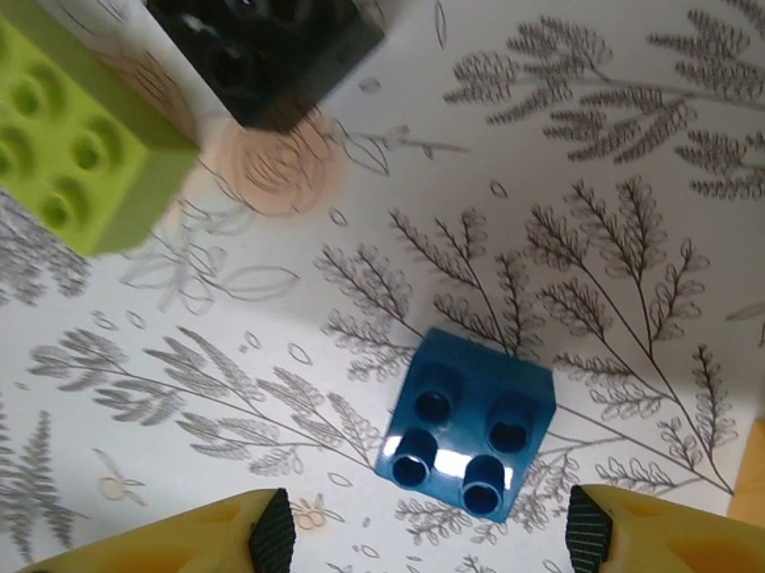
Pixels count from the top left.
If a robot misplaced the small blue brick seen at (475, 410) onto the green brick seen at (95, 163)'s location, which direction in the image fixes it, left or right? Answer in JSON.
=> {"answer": "right"}
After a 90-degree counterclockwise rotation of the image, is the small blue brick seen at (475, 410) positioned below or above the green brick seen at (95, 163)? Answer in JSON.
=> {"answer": "above"}
